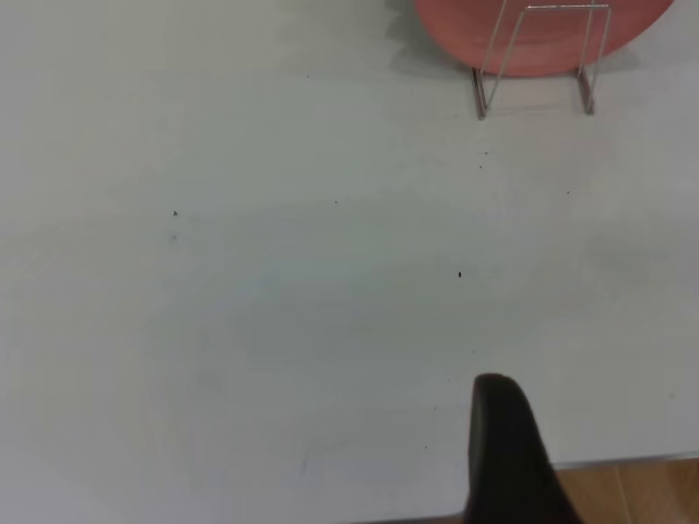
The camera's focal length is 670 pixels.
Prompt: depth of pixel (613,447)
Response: ~41.5 cm

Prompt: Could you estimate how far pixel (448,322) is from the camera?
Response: ~45.6 cm

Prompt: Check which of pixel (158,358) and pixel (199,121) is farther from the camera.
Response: pixel (199,121)

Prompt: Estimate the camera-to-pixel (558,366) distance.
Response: ~43.9 cm

